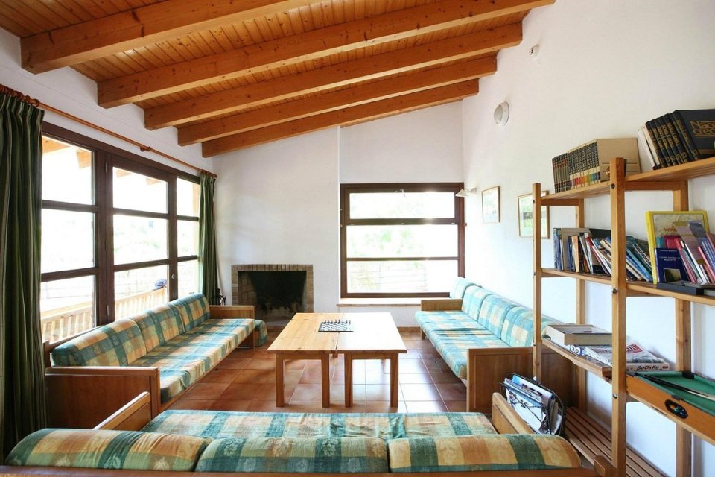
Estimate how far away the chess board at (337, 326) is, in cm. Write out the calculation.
Opposite edges: (319, 326), (352, 326)
Physical span ≈ 32.1 cm
Span in pixels = 352 - 319 = 33 px
Focal length ≈ 310 px
Depth = focal length * physical span / span in pixels = 310 * 32.1 / 33 = 301.5 cm
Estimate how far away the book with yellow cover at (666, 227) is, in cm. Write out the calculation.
Opposite edges: (657, 210), (657, 282)
Physical span ≈ 29.6 cm
Span in pixels = 282 - 210 = 72 px
Depth = focal length * physical span / span in pixels = 310 * 29.6 / 72 = 127.4 cm
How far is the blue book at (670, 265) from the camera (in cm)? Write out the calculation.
Opposite edges: (671, 248), (671, 282)
Physical span ≈ 13.3 cm
Span in pixels = 282 - 248 = 34 px
Depth = focal length * physical span / span in pixels = 310 * 13.3 / 34 = 121.3 cm
